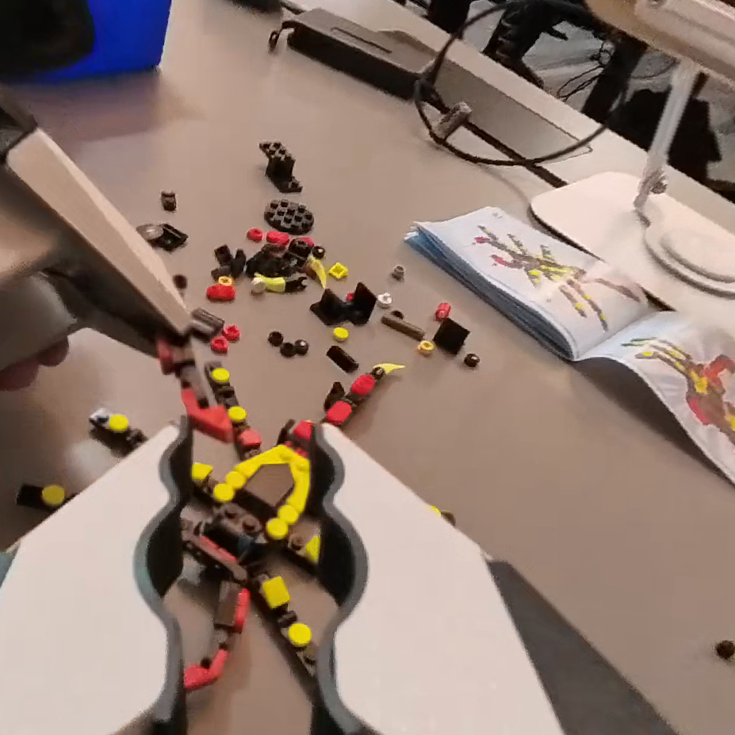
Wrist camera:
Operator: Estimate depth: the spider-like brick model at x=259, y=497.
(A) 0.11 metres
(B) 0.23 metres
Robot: B
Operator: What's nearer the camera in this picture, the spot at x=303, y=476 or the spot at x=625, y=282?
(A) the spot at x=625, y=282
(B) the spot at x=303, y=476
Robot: B
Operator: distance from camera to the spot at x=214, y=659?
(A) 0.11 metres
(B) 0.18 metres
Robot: B
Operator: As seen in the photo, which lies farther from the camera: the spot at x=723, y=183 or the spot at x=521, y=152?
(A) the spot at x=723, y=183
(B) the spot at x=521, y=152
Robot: A
